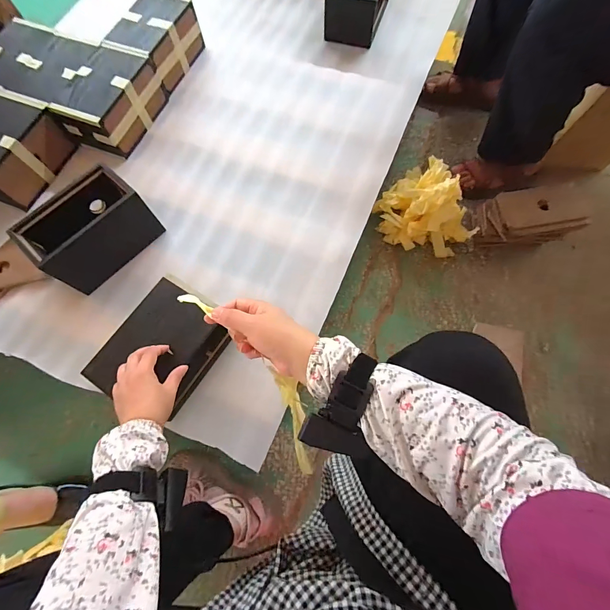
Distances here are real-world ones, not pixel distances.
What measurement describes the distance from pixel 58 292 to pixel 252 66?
767mm

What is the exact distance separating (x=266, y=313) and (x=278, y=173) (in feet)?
1.729

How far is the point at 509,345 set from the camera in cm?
61.5

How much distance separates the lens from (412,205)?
0.776 m

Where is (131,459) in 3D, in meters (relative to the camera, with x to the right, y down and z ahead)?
(-0.193, 0.172, 0.362)

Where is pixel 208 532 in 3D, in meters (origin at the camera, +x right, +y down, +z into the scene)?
(-0.155, 0.366, 0.524)

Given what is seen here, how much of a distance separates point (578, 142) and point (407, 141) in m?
0.450

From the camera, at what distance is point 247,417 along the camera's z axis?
60.8 cm

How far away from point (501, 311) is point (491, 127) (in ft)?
1.443

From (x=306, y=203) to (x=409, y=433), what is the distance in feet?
1.880

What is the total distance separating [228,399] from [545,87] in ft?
2.870

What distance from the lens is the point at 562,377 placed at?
2.502 feet

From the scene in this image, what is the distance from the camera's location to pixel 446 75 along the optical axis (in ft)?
3.153

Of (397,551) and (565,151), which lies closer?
(397,551)

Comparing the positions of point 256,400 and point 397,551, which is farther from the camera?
point 256,400

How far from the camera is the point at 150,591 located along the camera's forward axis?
0.283m

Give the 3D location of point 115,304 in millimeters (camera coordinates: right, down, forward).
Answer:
(-393, -2, 675)

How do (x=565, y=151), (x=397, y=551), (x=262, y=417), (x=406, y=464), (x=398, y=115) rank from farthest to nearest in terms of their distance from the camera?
(x=565, y=151), (x=398, y=115), (x=262, y=417), (x=397, y=551), (x=406, y=464)

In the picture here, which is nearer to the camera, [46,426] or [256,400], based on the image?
[256,400]

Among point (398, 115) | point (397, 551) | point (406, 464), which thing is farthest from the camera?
point (398, 115)

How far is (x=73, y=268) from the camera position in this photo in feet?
2.046

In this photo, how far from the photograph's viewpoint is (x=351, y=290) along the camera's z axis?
80.3 cm

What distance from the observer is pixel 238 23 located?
3.155ft
